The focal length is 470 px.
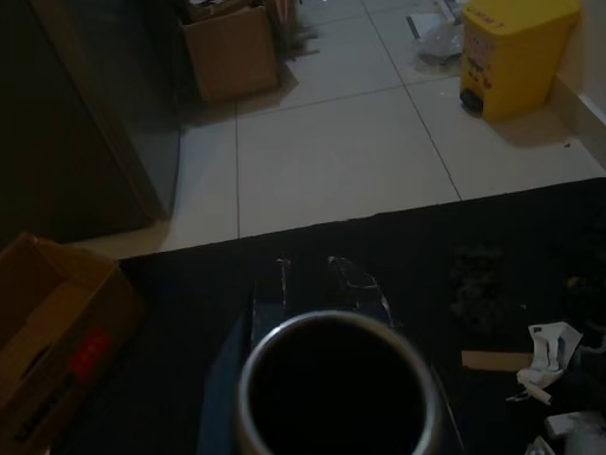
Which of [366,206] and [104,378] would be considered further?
[366,206]

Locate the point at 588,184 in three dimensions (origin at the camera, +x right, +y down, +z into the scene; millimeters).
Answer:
(658, -98, 1124)

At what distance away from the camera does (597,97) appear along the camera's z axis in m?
1.15

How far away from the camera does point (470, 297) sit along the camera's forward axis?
0.93 m

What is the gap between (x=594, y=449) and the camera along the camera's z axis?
2.391 ft

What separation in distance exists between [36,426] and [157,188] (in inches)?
23.34

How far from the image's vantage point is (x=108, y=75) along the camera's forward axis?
100.8 centimetres

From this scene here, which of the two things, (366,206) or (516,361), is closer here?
(516,361)

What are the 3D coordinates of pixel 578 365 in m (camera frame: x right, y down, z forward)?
(0.468, 0.236, 0.824)

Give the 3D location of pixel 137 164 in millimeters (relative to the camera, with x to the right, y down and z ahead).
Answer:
(-394, -148, 1112)

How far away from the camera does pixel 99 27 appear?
100.6cm

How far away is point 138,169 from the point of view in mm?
1122

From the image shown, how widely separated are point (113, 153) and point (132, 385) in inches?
20.33

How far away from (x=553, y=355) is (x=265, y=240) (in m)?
0.65

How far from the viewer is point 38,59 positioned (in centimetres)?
89.9

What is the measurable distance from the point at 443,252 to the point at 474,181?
0.25 metres

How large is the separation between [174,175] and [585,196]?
1.04 metres

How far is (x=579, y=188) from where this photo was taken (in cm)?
112.6

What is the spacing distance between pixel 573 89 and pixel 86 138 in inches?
46.43

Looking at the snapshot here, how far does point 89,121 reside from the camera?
3.290ft

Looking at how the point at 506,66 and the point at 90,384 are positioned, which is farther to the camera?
the point at 506,66
